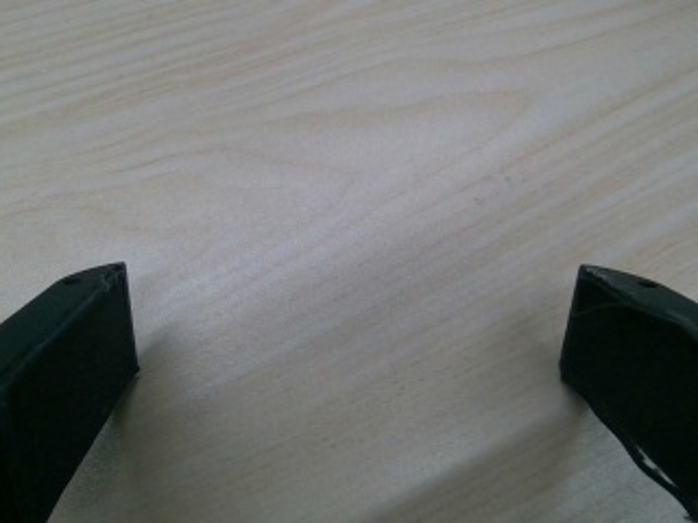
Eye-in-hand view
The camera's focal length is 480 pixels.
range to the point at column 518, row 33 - 15.1 centimetres
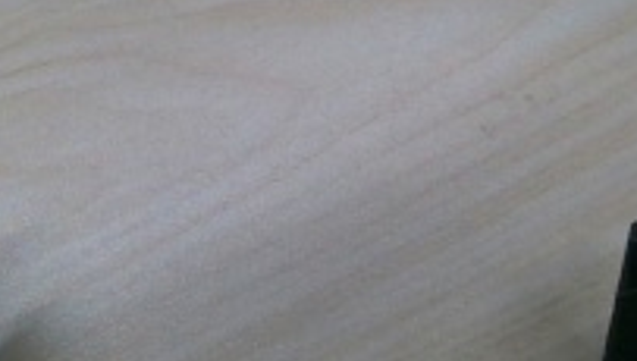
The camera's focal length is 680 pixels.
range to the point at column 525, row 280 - 11.0 centimetres
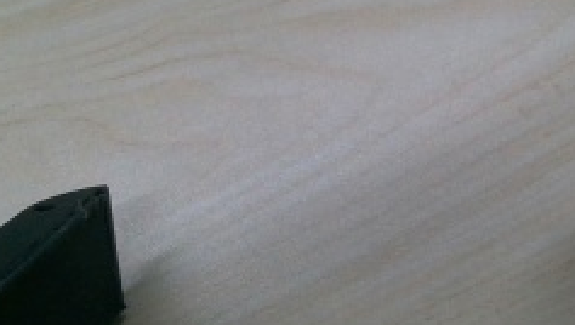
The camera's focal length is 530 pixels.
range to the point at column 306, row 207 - 10.6 centimetres
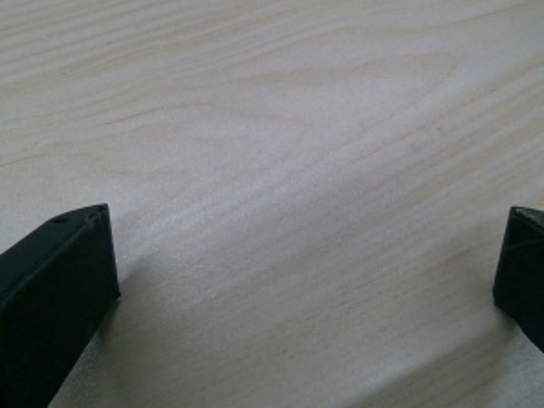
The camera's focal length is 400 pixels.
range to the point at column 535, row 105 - 12.3 centimetres
